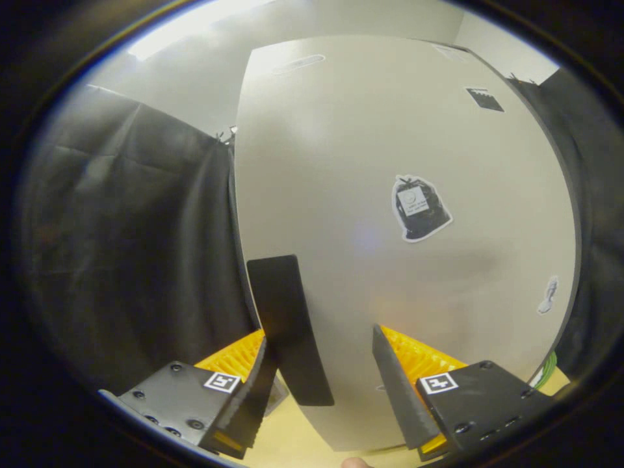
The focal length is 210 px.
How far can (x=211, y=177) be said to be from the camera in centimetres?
77.2

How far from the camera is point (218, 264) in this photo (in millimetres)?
672

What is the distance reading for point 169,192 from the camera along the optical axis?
62.8cm

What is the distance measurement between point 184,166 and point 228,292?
57.3 cm

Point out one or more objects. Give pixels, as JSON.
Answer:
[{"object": "small pale sticker", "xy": [548, 294]}, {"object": "light wooden floor", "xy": [285, 442]}, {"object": "flat black handle", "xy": [288, 325]}, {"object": "black bag sticker", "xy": [419, 208]}]

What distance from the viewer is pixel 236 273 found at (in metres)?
0.70

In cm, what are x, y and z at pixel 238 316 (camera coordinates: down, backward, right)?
(31.5, -64.8, -26.0)

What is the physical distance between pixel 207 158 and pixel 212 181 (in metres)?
0.14

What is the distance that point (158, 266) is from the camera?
545 mm

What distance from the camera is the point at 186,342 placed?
0.52 metres

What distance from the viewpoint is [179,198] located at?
0.66 m

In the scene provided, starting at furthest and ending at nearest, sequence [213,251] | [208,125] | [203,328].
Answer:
[208,125] > [213,251] > [203,328]

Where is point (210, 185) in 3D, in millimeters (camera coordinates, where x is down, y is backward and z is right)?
(-219, -758, -404)

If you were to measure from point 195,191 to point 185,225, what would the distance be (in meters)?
0.16

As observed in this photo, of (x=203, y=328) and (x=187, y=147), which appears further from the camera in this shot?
(x=187, y=147)

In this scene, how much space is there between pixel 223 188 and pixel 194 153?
0.779ft

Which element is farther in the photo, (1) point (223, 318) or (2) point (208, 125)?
(2) point (208, 125)

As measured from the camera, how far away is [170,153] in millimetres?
646
